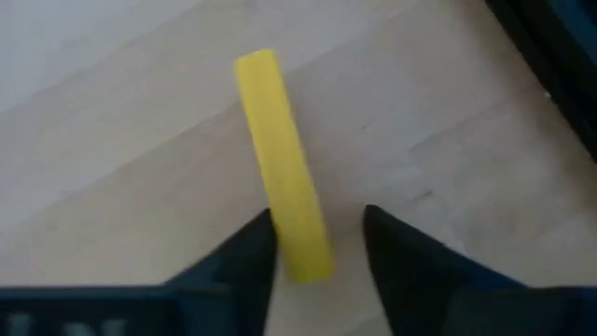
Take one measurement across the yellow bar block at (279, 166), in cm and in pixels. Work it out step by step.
Physical span ≈ 1.4 cm
Edge pixels: (260, 172), (306, 160)
Span in the image = sqrt((306 - 260)^2 + (172 - 160)^2) = 48 px
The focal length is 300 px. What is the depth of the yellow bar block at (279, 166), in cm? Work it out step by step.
Depth = focal length * physical span / span in the image = 300 * 1.4 / 48 = 8.8 cm
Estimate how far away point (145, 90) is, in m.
0.10
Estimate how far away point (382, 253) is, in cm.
8.6
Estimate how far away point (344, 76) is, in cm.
10.9
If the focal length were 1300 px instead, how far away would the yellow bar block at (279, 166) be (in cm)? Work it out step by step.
Depth = focal length * physical span / span in the image = 1300 * 1.4 / 48 = 37.9 cm
